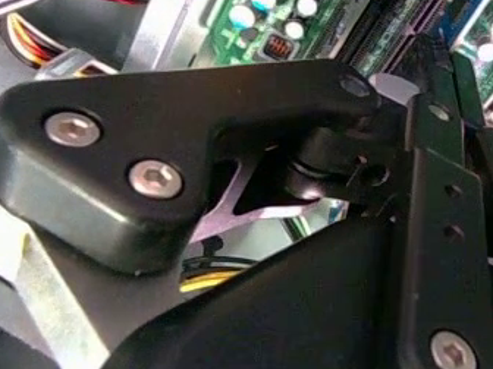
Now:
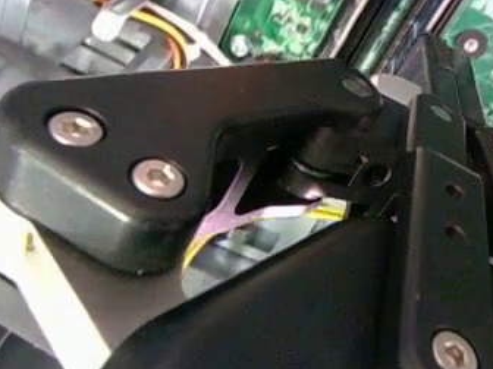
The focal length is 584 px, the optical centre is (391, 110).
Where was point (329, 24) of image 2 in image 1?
hidden
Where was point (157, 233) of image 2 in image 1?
on the gripper
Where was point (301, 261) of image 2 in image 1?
on the gripper
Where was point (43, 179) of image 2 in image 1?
on the gripper
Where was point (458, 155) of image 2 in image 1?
on the gripper
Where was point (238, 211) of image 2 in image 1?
on the gripper
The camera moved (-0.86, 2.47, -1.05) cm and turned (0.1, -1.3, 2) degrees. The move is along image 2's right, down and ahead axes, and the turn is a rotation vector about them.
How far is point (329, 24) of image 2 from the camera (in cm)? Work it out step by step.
Match in image 1: hidden, so can't triangulate
Depth by eye ~ 21.1 cm
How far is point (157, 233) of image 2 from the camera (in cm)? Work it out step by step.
Match in image 1: it moves with the camera, so can't triangulate
Depth by eye ~ 7.0 cm
